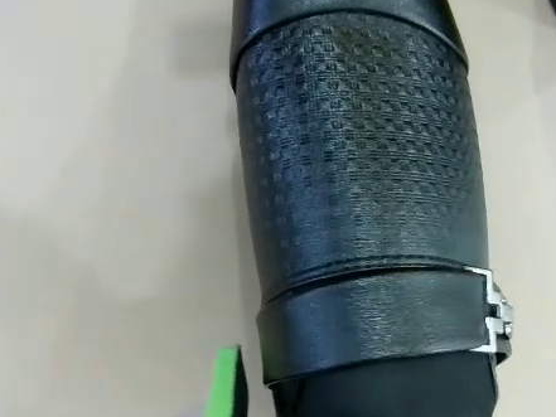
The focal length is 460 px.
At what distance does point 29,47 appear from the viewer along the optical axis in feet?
0.514

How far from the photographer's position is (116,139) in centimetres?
17.1

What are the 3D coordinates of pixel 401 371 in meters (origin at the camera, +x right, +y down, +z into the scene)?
(0.029, 0.037, 0.098)

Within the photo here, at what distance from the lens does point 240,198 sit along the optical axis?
18.2 centimetres

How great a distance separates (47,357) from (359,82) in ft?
0.603

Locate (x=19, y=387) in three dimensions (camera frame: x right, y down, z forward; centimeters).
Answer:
(-13.2, 8.9, 19.5)

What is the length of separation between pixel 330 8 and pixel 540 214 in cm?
14.7

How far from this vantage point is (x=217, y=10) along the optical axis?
0.162 metres

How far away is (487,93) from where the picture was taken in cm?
18.0

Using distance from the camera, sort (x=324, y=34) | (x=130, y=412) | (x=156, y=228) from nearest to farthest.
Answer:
(x=324, y=34) → (x=156, y=228) → (x=130, y=412)

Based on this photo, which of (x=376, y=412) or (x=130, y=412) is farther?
(x=130, y=412)

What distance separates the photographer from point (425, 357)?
3.92 inches

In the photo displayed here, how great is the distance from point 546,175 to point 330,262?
146mm

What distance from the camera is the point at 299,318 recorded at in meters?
0.108

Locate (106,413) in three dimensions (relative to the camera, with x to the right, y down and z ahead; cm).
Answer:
(-8.7, 10.3, 20.3)

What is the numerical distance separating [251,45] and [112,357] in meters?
0.150

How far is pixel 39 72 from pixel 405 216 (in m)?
0.146

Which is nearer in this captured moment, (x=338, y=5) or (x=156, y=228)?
(x=338, y=5)

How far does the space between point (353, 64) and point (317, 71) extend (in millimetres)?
10

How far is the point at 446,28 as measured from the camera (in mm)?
131

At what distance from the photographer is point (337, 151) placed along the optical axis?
0.382ft

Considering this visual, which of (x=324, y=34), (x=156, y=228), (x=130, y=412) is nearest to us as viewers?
(x=324, y=34)

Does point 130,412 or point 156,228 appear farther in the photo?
point 130,412
